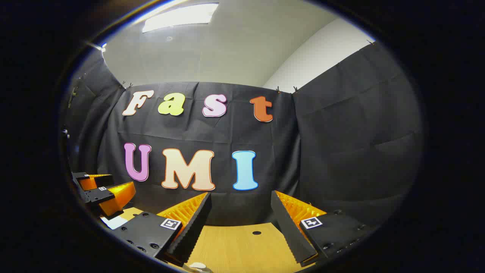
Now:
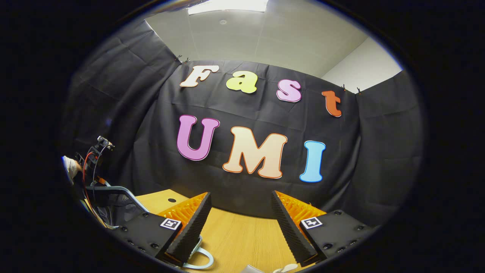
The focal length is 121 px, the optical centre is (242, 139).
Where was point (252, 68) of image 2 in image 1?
[182, 88]
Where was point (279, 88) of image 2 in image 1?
[204, 105]
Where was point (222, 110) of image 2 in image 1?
[154, 136]
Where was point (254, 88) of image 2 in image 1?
[181, 110]
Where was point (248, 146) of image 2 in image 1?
[179, 164]
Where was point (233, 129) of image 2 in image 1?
[164, 152]
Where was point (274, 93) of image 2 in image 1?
[201, 111]
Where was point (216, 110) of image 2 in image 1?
[149, 136]
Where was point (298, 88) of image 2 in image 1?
[224, 101]
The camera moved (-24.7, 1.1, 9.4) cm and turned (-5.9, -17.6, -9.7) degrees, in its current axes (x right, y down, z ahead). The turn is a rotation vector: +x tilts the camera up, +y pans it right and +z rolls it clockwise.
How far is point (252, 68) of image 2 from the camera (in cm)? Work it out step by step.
Same point in image 1: (182, 88)
Lens distortion: too large to triangulate
Depth by eye ≈ 91.4 cm
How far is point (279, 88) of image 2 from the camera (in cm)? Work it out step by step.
Same point in image 1: (204, 105)
Lens distortion: too large to triangulate
Depth by eye ≈ 84.9 cm
